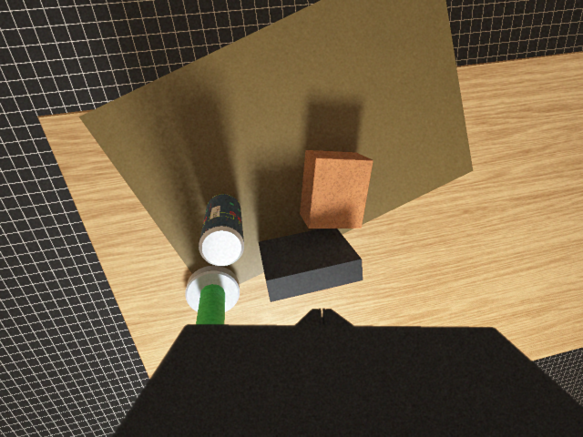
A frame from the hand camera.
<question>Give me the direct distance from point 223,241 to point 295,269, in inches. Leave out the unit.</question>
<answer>4.6</answer>
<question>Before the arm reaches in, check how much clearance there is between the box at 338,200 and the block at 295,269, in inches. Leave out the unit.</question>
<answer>0.9</answer>
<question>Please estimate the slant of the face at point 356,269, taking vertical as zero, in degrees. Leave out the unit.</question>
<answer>90</answer>
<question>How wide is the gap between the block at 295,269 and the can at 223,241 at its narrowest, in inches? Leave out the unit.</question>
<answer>2.2</answer>
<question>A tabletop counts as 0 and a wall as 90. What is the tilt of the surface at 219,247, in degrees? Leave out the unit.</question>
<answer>0</answer>
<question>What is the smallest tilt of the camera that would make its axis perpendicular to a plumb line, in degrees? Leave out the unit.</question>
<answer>65</answer>
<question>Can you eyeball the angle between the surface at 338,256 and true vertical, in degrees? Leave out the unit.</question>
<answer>0</answer>
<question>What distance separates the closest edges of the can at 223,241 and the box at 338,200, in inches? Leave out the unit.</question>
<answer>3.8</answer>
